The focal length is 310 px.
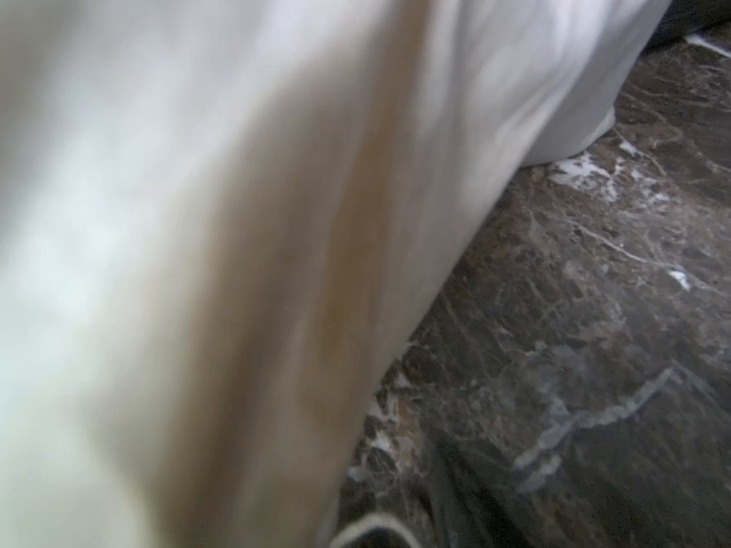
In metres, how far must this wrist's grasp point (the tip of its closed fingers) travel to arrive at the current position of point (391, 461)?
0.02

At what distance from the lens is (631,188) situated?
0.533 ft

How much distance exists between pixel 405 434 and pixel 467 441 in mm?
21

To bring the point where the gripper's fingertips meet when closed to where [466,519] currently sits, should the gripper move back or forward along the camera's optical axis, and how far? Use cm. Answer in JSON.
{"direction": "back", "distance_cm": 2.9}

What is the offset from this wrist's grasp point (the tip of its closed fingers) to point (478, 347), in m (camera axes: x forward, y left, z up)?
(0.028, -0.049, 0.026)

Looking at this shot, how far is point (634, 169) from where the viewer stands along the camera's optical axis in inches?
6.64

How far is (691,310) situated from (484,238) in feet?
0.27

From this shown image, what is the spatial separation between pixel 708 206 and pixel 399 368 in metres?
0.17

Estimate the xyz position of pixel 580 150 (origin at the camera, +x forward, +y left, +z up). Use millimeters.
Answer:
(169, -111, 60)

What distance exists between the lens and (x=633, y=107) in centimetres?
19.4

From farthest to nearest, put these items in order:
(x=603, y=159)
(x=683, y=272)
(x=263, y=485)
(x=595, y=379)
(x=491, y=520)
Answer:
(x=603, y=159), (x=683, y=272), (x=595, y=379), (x=491, y=520), (x=263, y=485)

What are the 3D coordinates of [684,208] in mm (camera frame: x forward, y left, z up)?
(156, -149, 29)

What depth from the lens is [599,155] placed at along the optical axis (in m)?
0.17

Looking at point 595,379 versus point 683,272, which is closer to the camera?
point 595,379

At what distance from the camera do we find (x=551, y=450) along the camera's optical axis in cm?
10.5

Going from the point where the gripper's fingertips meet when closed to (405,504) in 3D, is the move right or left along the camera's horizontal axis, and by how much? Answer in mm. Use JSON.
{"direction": "right", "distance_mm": 18}

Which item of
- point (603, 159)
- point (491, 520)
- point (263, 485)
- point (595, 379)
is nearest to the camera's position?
point (263, 485)

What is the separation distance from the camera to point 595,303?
5.17 inches

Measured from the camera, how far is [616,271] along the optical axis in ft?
0.46

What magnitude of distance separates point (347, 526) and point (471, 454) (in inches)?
1.77

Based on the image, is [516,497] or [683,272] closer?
[516,497]

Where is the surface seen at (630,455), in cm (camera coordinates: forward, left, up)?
(10.5, -8.6, -5.5)

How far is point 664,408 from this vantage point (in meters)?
0.11

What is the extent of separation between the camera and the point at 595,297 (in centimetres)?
13.3

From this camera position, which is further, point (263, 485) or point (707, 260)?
point (707, 260)

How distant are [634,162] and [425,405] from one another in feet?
0.54

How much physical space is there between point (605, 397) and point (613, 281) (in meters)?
0.05
